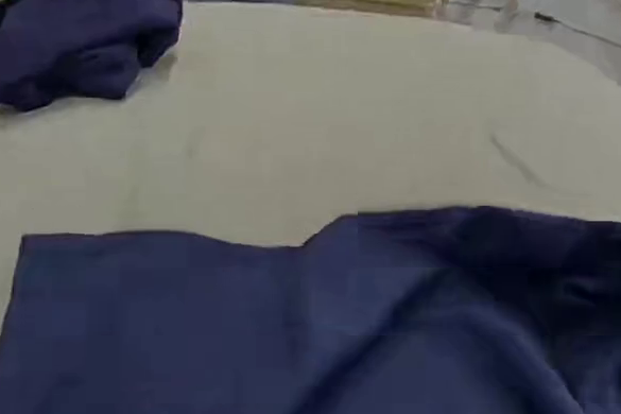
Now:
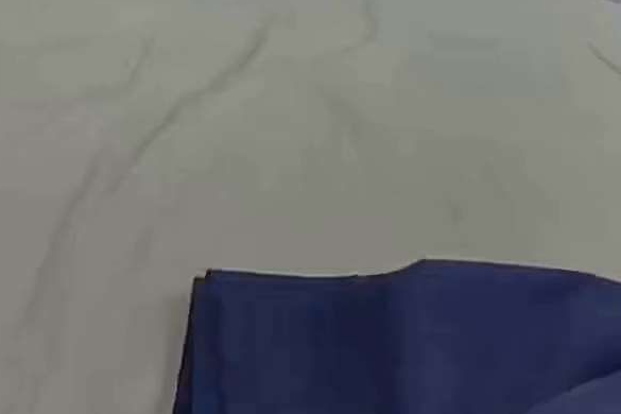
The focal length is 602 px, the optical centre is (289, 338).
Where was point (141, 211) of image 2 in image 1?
out of view
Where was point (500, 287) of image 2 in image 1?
out of view
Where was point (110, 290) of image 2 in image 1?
out of view
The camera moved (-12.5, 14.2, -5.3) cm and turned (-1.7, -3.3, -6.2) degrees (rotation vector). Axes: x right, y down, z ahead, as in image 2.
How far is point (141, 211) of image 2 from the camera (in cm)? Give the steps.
Same point in image 1: out of view, so can't triangulate
Depth ≈ 32.3 cm
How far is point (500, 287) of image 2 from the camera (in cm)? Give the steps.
Same point in image 1: out of view, so can't triangulate
Depth ≈ 26.7 cm
